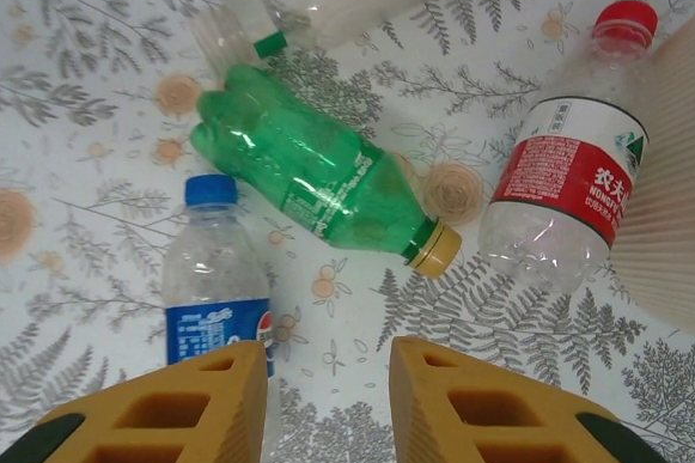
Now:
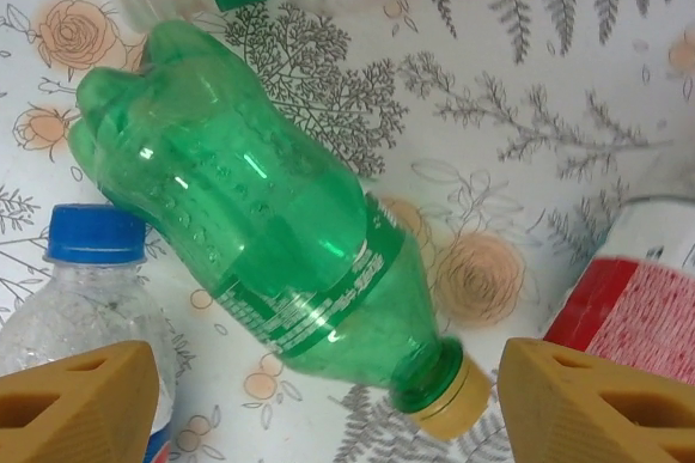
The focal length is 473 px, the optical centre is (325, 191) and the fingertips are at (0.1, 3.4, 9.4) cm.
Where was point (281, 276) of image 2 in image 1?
[317, 178]
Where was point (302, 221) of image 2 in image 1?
[324, 152]
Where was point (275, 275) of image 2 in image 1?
[314, 179]
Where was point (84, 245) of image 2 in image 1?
[206, 195]
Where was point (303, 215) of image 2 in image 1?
[323, 147]
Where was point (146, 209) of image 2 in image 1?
[238, 165]
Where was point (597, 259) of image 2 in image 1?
[511, 150]
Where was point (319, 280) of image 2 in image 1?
[338, 175]
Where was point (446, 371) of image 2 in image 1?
[428, 231]
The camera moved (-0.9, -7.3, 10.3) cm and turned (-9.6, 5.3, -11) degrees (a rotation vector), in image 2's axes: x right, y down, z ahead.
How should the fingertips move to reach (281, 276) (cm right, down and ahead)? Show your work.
In image 1: (317, 178)
Lens distortion: small
Without the rotation = (317, 178) rotated by (9.6, -5.3, 11) degrees = (283, 92)
Disparity in y = 92 - 276 = -184 px
Pixels from centre = 92 - 191 = -99 px
Depth = (focal length * move down - pixels from centre * move ahead) / disparity = (473 * (-7.3) - (-99) * 10.3) / (-184) = (-3452.9 - (-1019.7)) / (-184) = -2433.2 / (-184) = 13.2 cm
Right of the camera = (x - centre x) * depth / focal length = (281 - 325) * 13.2 / 473 = -1.2 cm
Down from the camera = (y - centre y) * depth / focal length = (276 - 191) * 13.2 / 473 = 2.4 cm
From the fingertips = (right, down, depth) - fingertips = (-1.2, 2.4, 13.2) - (0.1, 3.4, 9.4) = (-1.3, -1.0, 3.8) cm
Would closing now pinch that exact spot? no
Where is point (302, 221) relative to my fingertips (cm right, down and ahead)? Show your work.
In image 1: (324, 152)
Lens distortion: small
Without the rotation = (324, 152) rotated by (9.6, -5.3, 11) degrees = (295, 67)
Disparity in y = 67 - 221 = -154 px
Pixels from centre = 67 - 191 = -124 px
Depth = (focal length * move down - pixels from centre * move ahead) / disparity = (473 * (-7.3) - (-124) * 10.3) / (-154) = (-3452.9 - (-1277.2)) / (-154) = -2175.7 / (-154) = 14.1 cm
Right of the camera = (x - centre x) * depth / focal length = (302 - 325) * 14.1 / 473 = -0.7 cm
Down from the camera = (y - centre y) * depth / focal length = (221 - 191) * 14.1 / 473 = 0.9 cm
From the fingertips = (right, down, depth) - fingertips = (-0.7, 0.9, 14.1) - (0.1, 3.4, 9.4) = (-0.8, -2.5, 4.7) cm
Would closing now pinch that exact spot? no
